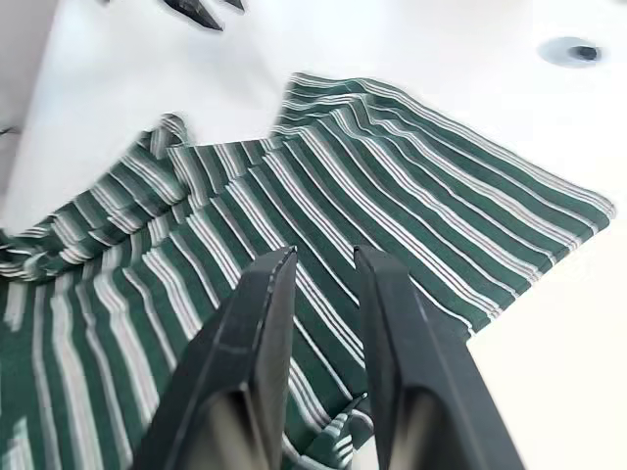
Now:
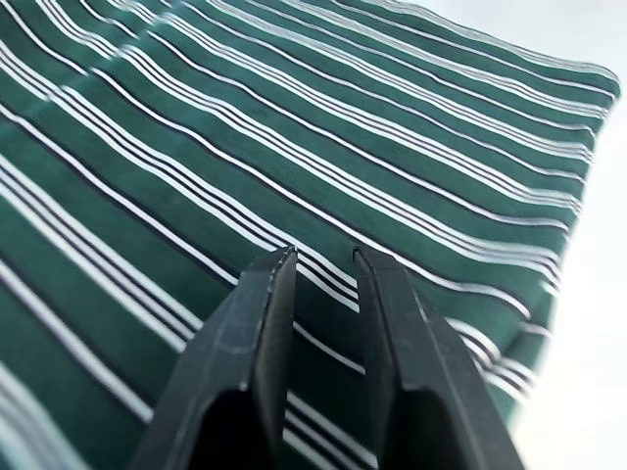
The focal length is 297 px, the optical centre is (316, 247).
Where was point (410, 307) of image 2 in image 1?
on the gripper
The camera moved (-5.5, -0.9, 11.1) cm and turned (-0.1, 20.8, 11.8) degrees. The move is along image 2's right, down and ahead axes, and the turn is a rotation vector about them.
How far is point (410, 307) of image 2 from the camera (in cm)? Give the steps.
In image 1: it moves with the camera, so can't triangulate
Depth ≈ 6.5 cm
